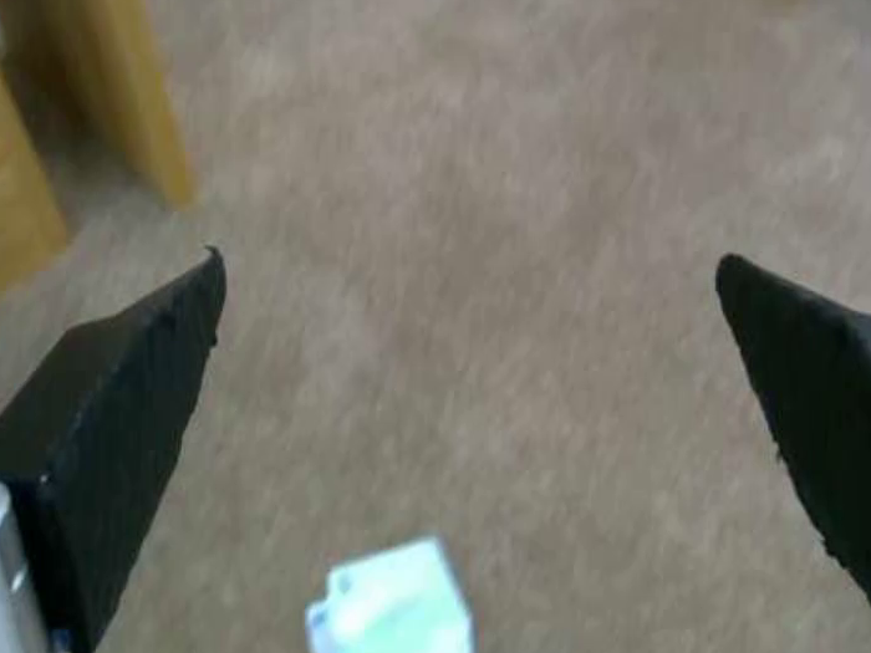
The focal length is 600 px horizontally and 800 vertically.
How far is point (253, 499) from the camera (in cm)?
39.9
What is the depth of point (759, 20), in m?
0.75
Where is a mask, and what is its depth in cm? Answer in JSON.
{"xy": [395, 616], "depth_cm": 32.5}
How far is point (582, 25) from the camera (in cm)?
75.8
